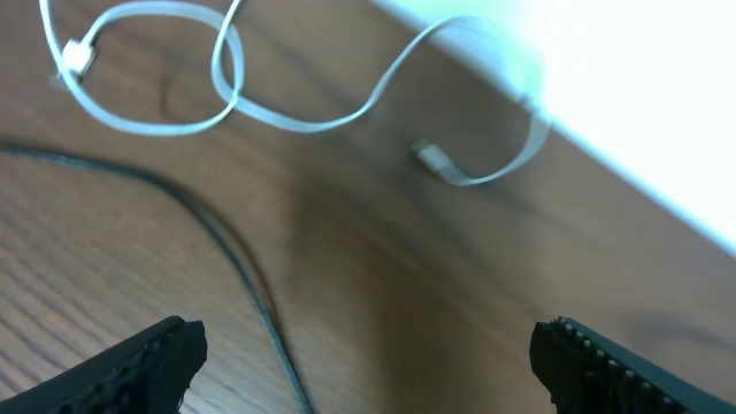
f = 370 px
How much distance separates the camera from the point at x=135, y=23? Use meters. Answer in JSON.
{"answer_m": 0.233}
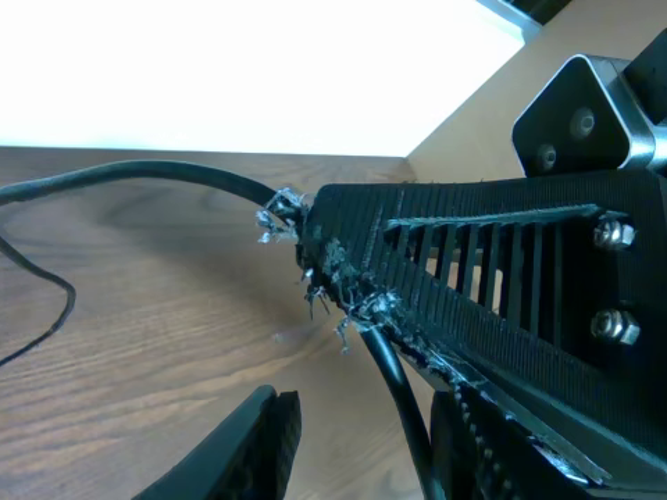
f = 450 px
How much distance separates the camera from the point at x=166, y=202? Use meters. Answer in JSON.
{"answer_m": 0.621}
